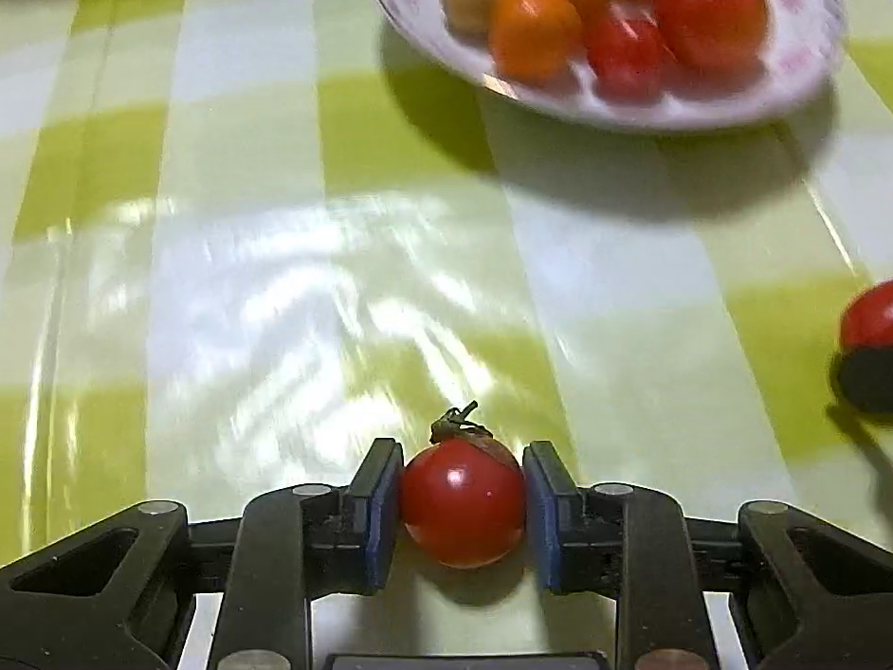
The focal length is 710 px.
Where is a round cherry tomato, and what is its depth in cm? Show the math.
Pixel: (461, 500)
Opposite edges: (428, 448), (505, 556)
Apparent span = sqrt((505 - 428)^2 + (556 - 448)^2) = 133 px
True span: about 2.7 cm
Distance = focal length * true span / apparent span = 710 * 2.7 / 133 = 14.4 cm
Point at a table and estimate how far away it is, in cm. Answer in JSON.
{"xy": [89, 223], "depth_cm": 20.8}
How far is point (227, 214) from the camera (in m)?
0.211
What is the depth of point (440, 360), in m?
0.189
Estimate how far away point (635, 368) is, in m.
0.189
